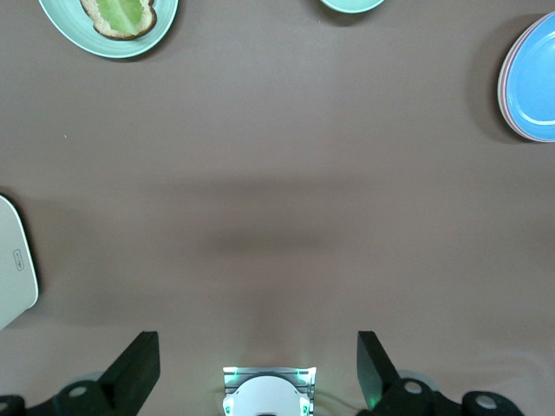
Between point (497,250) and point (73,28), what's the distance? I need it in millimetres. 809
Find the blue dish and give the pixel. (533,73)
